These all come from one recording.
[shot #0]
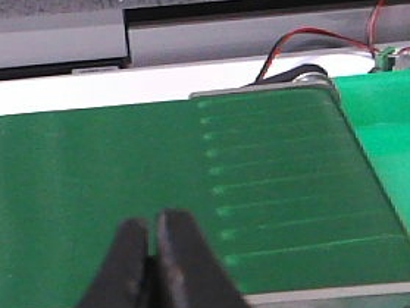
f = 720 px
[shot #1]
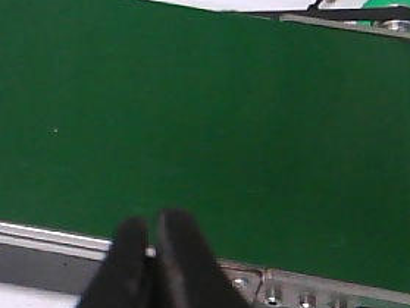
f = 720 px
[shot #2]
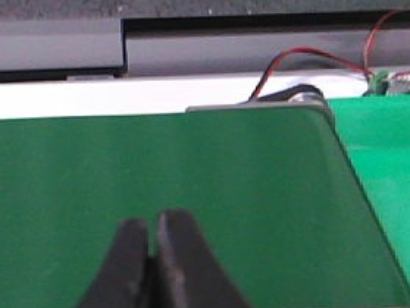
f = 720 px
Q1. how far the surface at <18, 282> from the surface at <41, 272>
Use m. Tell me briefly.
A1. Around 0.010 m, point to point.

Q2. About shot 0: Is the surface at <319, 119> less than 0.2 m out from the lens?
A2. No

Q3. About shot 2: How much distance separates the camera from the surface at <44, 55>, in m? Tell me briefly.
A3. Depth: 0.570 m.

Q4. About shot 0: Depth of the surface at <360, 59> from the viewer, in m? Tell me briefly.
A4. Somewhere near 0.561 m.

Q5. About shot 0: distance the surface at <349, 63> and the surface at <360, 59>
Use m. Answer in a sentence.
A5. I'd say 0.011 m.

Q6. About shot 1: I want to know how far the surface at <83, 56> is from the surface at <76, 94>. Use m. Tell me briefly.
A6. 0.025 m or so.

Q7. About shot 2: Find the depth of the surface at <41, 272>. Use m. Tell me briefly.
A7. 0.287 m or so.

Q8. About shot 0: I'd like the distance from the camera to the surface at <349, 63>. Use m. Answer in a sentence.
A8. Its depth is about 0.558 m.

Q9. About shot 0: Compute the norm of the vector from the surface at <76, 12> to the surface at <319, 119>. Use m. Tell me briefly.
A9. Approximately 0.242 m.

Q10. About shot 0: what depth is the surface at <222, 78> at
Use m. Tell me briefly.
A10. About 0.551 m from the camera.

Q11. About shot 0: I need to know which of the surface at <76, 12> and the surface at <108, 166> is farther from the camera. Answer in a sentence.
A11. The surface at <76, 12> is the farther one.

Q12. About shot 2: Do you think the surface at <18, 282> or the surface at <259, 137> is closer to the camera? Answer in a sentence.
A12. I'd say the surface at <18, 282>.

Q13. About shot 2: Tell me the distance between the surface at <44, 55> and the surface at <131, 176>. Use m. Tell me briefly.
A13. Around 0.263 m, point to point.

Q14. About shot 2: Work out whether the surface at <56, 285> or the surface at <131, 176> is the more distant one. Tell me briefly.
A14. The surface at <131, 176>.

